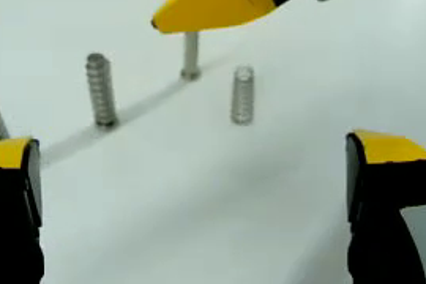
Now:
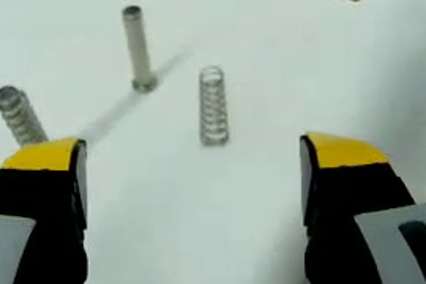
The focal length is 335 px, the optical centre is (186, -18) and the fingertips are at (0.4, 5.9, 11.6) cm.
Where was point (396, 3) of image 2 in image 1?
[404, 27]
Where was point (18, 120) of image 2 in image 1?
[98, 86]
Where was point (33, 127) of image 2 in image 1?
[108, 94]
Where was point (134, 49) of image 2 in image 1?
[190, 44]
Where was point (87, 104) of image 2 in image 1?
[142, 85]
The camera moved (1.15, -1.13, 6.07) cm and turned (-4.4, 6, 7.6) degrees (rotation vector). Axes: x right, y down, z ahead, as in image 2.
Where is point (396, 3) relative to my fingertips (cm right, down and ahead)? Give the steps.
Match in image 1: (404, 27)
Lens distortion: too large to triangulate
Depth ≈ 27.3 cm
Right of the camera ≈ 20.0 cm
Down from the camera ≈ 2.0 cm
Offset = (right, down, depth) − fingertips = (20.0, 2.0, 27.3) − (0.4, 5.9, 11.6) = (19.6, -3.9, 15.7) cm
Between the fingers? no
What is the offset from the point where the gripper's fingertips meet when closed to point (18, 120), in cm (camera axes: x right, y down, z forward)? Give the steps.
Match in image 1: (98, 86)
Lens distortion: too large to triangulate
Depth ≈ 13.0 cm
Right of the camera ≈ -7.7 cm
Down from the camera ≈ 6.3 cm
Offset = (right, down, depth) − fingertips = (-7.7, 6.3, 13.0) − (0.4, 5.9, 11.6) = (-8.1, 0.4, 1.4) cm
Between the fingers? no
